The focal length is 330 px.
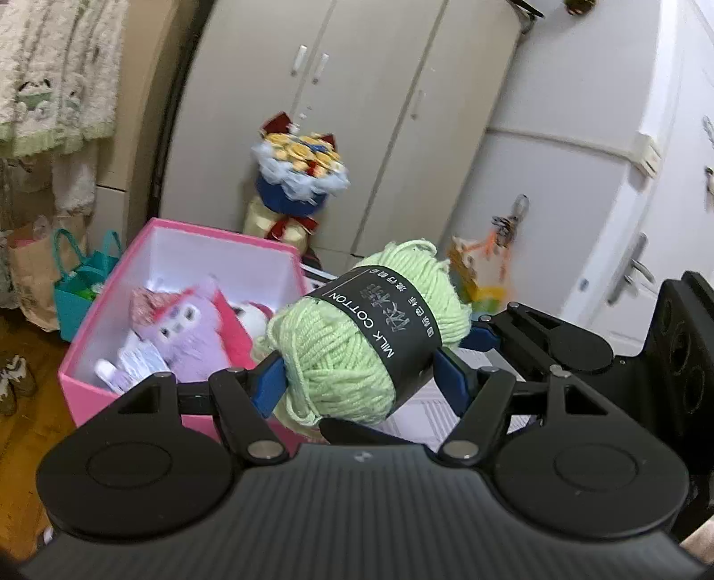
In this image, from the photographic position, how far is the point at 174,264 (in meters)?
0.41

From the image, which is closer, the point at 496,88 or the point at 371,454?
the point at 371,454

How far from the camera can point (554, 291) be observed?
30.87 inches

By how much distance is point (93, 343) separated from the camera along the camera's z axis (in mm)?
205

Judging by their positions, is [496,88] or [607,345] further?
[496,88]

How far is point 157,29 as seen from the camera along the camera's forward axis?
717 millimetres

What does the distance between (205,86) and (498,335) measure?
1.02 meters

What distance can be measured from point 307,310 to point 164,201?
1.04 metres

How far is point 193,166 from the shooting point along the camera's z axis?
3.004 ft

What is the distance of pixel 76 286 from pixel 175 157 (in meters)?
0.53

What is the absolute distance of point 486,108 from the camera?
3.620 feet

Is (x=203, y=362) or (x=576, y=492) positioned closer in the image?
(x=576, y=492)

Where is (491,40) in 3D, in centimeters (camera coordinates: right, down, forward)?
(49.7, -88.9, 96.1)

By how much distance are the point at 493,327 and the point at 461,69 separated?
1158 millimetres

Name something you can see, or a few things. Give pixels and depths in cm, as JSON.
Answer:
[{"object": "bouquet", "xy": [299, 178], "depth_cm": 77.0}, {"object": "open pink box", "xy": [111, 348], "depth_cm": 25.7}, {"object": "lilac plush toy", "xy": [188, 329], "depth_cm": 27.3}, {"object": "skein", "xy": [366, 339], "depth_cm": 13.5}]

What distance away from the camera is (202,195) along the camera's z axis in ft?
3.18

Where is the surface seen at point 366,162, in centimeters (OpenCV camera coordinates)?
(2.0, -38.1, 108.9)

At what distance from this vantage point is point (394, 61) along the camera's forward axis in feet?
3.06
